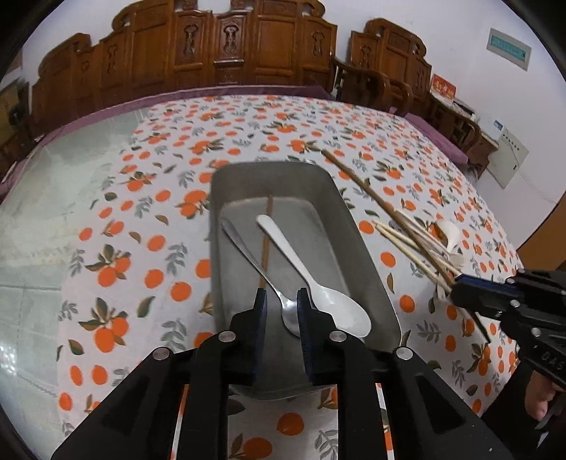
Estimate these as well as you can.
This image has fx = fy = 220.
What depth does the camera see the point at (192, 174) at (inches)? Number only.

10.8

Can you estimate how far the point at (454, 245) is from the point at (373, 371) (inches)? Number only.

11.2

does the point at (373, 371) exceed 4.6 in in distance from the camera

nope

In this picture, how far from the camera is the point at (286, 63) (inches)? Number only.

35.4

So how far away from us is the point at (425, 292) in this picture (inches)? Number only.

8.3

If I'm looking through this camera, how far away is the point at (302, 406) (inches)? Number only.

5.3

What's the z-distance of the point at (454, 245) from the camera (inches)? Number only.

9.5

